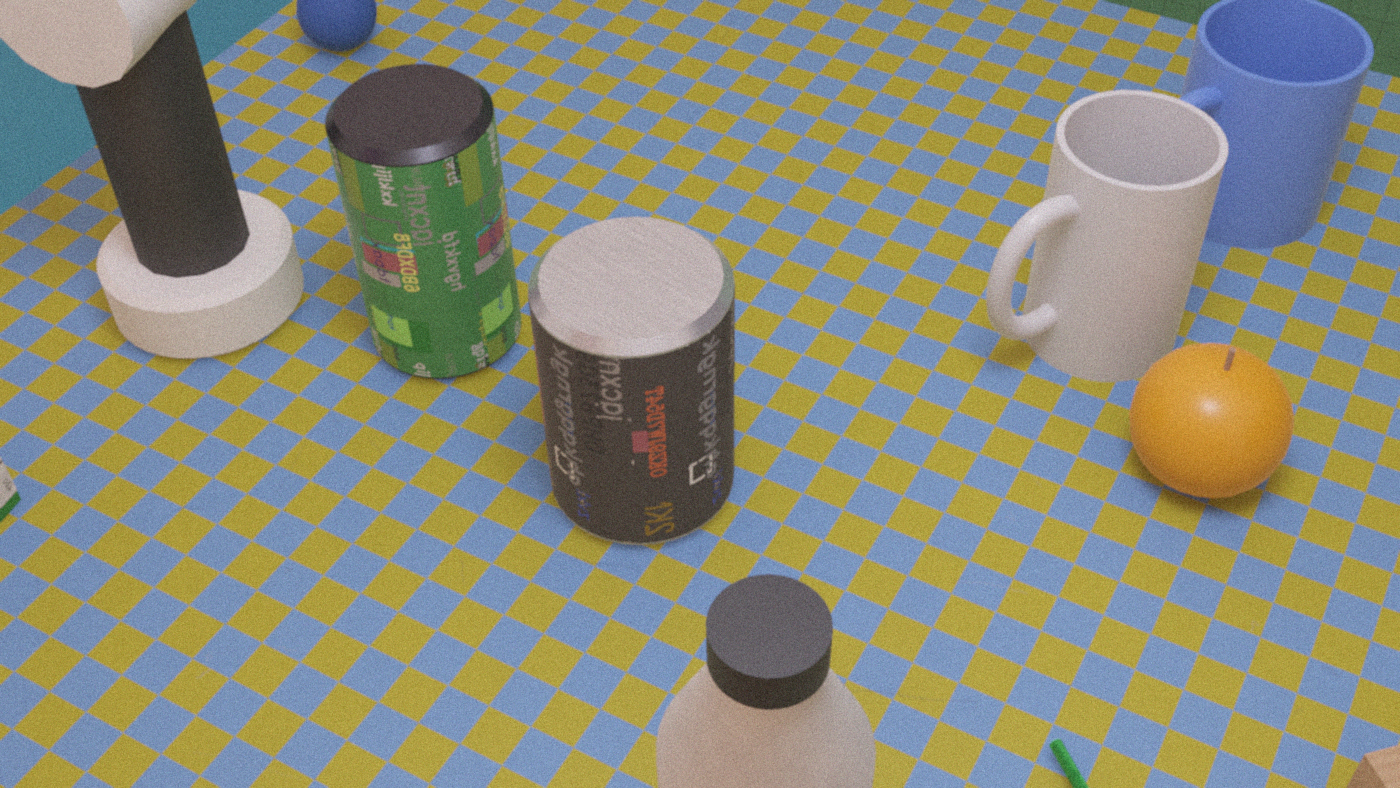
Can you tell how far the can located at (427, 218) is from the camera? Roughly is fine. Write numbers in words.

Sixty-one centimetres.

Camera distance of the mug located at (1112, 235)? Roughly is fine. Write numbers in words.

Sixty-one centimetres.

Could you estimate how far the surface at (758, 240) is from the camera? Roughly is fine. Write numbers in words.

Seventy-four centimetres.

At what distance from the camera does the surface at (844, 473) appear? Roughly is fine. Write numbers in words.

Sixty-three centimetres.

